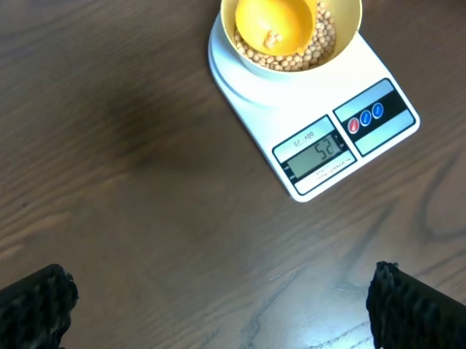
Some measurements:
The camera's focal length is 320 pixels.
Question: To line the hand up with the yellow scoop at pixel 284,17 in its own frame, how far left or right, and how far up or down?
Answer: 5.3 cm to the right, 7.5 cm up.

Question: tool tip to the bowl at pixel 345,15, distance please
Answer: 28.4 cm.

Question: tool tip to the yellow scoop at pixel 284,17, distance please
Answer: 24.7 cm.

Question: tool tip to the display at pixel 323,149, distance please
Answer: 24.5 cm.

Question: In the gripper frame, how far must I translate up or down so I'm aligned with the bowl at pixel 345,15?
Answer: 7.8 cm up.

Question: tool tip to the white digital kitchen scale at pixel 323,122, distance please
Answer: 25.3 cm.

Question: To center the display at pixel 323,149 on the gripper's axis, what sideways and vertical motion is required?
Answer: 9.9 cm to the right, 4.2 cm down.

